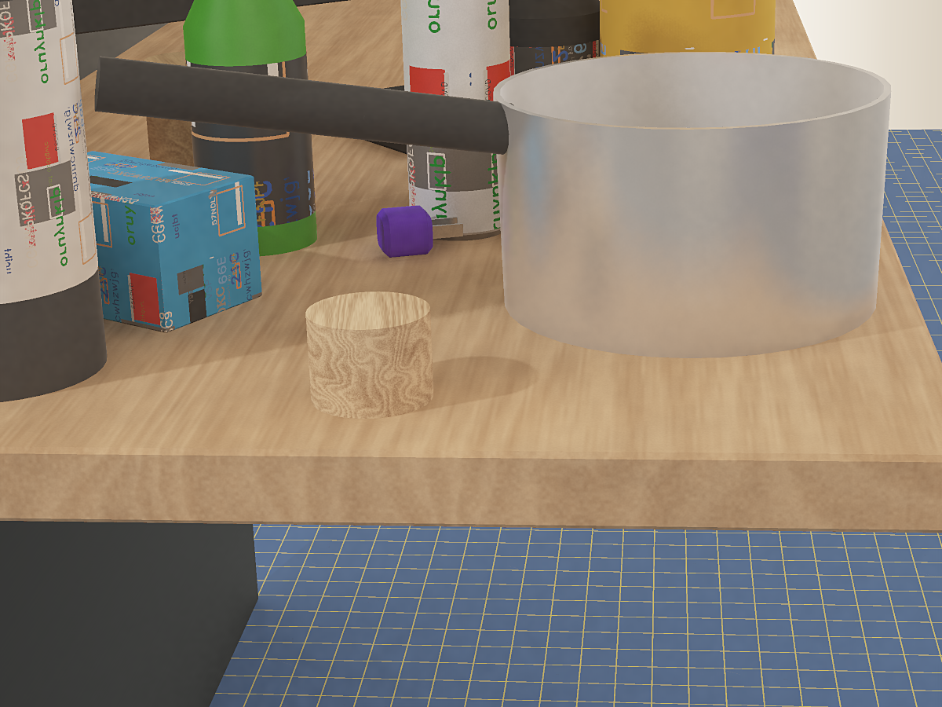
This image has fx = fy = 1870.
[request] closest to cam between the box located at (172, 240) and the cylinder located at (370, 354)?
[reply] The cylinder.
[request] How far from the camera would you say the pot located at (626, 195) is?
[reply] 0.745 m.
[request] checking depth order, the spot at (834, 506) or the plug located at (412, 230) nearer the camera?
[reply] The spot at (834, 506).
